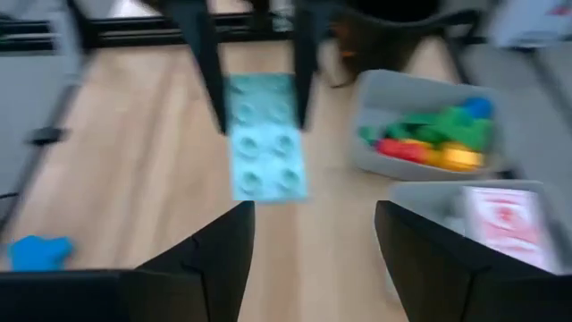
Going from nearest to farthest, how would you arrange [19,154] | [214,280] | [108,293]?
1. [108,293]
2. [214,280]
3. [19,154]

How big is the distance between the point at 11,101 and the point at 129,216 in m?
0.38

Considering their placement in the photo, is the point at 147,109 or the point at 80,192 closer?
the point at 80,192

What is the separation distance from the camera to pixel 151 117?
513 millimetres

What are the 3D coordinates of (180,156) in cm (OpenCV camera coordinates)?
(-17.2, -1.1, 46.9)

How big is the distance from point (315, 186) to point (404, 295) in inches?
13.73

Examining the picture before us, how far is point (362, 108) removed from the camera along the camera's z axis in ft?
1.60

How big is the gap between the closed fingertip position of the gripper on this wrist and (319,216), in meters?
0.31

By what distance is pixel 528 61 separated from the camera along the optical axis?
5.766 feet

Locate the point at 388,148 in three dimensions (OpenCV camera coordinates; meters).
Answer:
(0.137, -0.020, 0.392)

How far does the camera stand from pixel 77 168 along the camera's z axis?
46.5cm

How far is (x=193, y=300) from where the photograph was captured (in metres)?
0.05

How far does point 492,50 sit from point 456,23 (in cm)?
162.3

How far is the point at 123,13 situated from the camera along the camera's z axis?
2.178 feet

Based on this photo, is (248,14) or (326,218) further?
(248,14)

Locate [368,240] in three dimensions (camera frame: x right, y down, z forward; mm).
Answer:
(110, 103, 390)

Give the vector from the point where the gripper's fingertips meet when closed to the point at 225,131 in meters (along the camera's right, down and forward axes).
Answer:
(-0.039, -0.034, 0.026)

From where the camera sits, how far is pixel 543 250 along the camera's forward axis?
29.8 cm

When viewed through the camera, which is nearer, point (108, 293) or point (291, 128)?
point (108, 293)

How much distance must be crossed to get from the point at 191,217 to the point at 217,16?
0.45 m

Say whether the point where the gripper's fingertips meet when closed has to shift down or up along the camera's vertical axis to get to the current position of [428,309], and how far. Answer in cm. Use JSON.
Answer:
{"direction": "down", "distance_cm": 1.8}

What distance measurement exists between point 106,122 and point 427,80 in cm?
53.8

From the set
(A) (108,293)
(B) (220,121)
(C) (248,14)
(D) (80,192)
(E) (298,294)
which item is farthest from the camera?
(C) (248,14)

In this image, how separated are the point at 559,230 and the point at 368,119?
27.8cm

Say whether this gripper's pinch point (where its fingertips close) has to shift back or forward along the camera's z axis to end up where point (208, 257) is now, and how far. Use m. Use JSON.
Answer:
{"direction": "back", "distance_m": 0.045}

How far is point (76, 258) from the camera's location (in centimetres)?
39.1

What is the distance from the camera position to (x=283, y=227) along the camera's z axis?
40.3 cm
